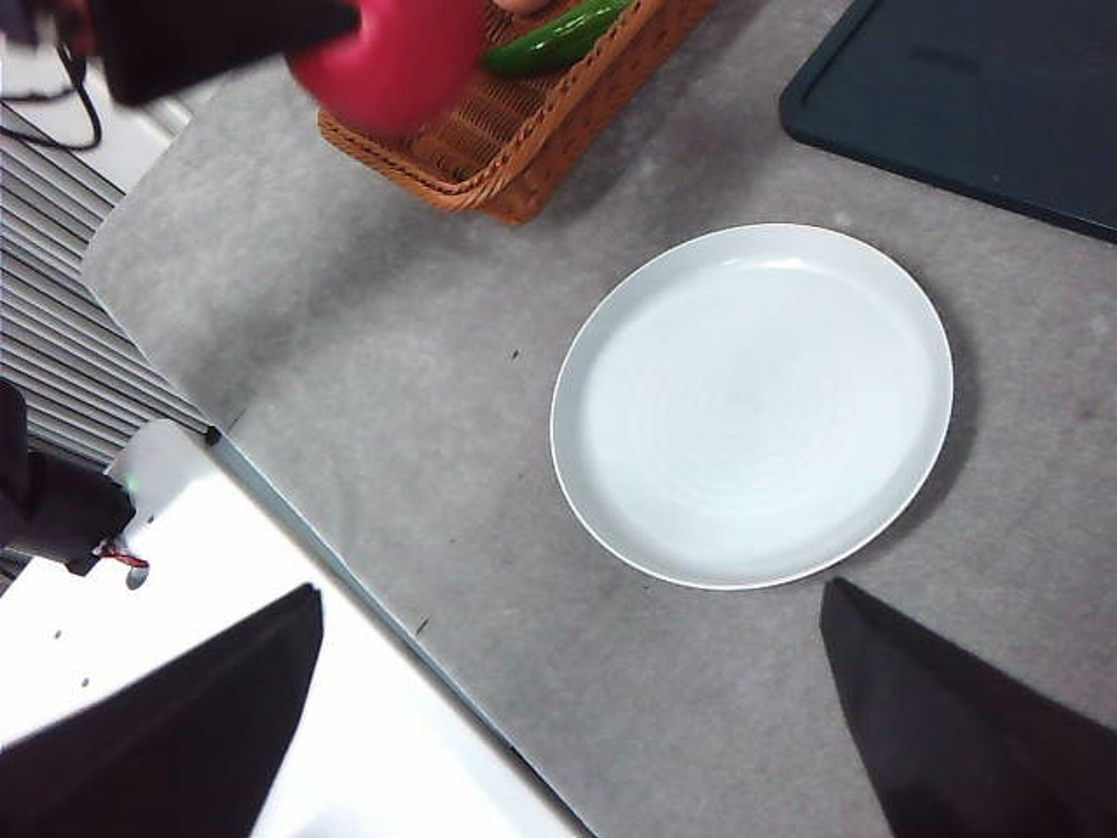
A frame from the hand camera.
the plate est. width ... 18.5 centimeters
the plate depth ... 37.2 centimeters
